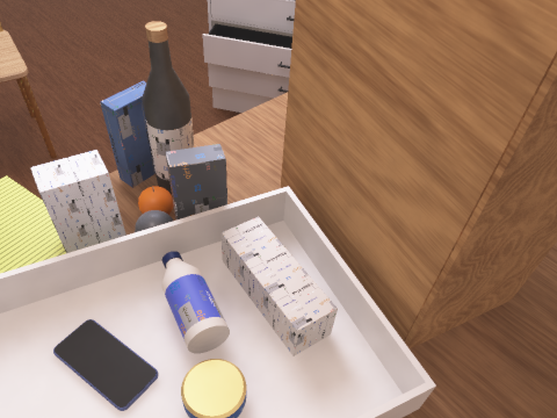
Between the box @ (129, 135) and the spot at (460, 322), the nearer to the camera turns out to be the spot at (460, 322).
Of the bottle @ (193, 305) and the spot at (383, 35), the one nearer the lens is the spot at (383, 35).
Seen from the camera, the spot at (304, 301) lies at a depth of 65.4 cm.
